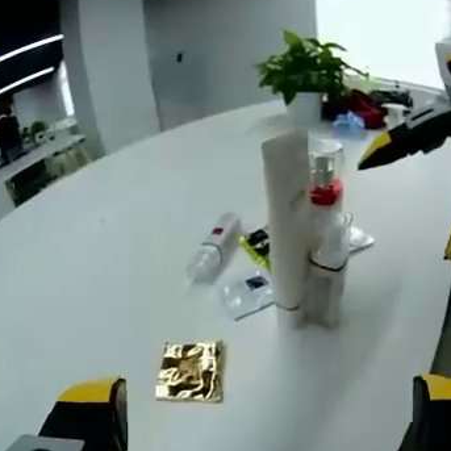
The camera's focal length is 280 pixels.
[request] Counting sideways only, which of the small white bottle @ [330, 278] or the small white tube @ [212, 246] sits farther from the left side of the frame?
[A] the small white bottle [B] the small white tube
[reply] [A] the small white bottle
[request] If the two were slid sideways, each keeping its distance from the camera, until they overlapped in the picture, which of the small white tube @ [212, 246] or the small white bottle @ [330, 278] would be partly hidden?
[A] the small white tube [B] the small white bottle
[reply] [A] the small white tube
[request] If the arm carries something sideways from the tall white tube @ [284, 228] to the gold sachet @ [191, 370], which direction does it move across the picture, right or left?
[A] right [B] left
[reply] [B] left
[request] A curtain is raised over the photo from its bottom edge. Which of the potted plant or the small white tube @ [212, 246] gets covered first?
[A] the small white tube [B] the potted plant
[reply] [A] the small white tube
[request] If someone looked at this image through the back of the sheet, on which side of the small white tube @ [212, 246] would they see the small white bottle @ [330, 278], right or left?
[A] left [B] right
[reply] [A] left
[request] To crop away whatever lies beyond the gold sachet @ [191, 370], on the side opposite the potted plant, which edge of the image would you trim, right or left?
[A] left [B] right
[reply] [A] left
